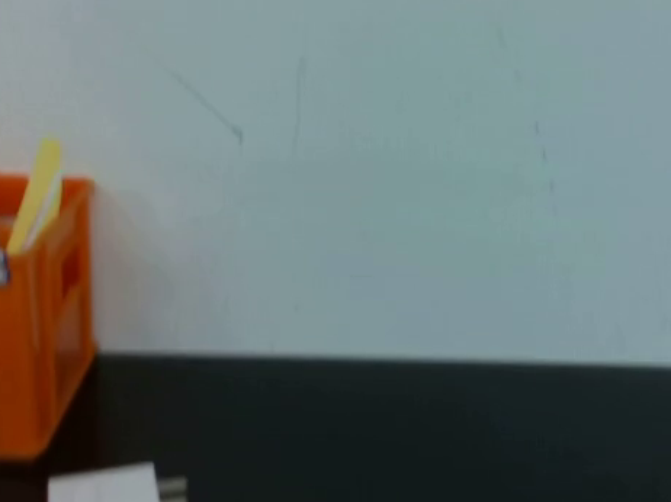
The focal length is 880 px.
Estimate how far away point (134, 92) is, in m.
0.591
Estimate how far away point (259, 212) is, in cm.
62.5
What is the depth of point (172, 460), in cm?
53.3
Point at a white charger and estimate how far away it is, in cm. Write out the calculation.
Position in the image: (108, 499)
Opposite edges: (48, 497), (186, 497)
Size in the image = 186 - 48 = 138 px
Real size ≈ 7.7 cm
Depth = focal length × real size / size in the image = 880 × 7.7 / 138 = 49.1 cm
